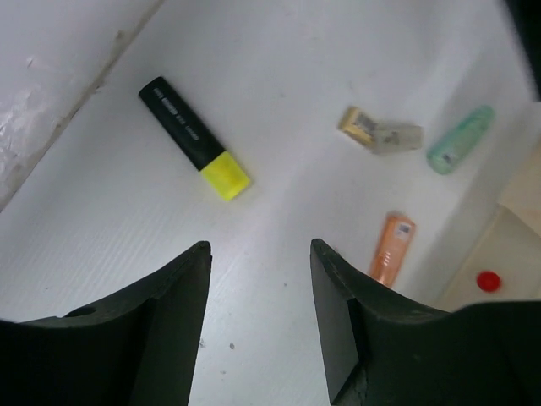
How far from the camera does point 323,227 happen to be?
11.83 inches

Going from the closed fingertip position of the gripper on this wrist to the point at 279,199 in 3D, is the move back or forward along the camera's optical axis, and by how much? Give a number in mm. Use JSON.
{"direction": "forward", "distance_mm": 139}

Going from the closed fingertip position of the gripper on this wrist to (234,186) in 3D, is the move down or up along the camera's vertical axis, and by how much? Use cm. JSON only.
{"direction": "up", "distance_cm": 3.4}

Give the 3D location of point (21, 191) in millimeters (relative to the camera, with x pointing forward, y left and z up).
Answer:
(239, 181, 10)

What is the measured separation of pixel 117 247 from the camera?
0.26 m

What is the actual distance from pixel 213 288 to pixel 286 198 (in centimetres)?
9.8

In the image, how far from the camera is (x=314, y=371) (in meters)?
0.31

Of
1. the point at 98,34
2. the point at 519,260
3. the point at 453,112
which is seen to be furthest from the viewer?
the point at 453,112

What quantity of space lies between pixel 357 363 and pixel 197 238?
221 mm

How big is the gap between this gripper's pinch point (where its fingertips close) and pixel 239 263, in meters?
0.14

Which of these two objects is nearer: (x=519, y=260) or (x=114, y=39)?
(x=114, y=39)

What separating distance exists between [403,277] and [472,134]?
0.499 feet

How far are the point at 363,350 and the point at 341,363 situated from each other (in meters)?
0.02

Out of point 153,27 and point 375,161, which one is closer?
point 153,27

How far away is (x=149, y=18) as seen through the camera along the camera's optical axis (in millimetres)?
247

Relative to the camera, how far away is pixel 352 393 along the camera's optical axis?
0.07m

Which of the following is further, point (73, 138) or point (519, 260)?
point (519, 260)

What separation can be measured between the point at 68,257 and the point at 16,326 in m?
0.24

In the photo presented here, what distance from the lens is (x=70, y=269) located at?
252 mm

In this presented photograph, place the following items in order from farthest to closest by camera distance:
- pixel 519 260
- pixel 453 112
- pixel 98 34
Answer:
pixel 453 112 > pixel 519 260 > pixel 98 34

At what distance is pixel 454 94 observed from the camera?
0.32 meters

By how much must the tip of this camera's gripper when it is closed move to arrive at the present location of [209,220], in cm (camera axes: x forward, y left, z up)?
(12.6, 4.6, 0.7)

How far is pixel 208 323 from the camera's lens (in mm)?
283

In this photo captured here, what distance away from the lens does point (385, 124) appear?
11.90 inches

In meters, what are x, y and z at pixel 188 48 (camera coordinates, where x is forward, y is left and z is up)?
(0.257, 0.065, 0.121)

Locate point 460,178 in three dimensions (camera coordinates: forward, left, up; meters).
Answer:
(0.332, -0.188, 0.027)

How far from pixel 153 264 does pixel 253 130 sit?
0.443 feet
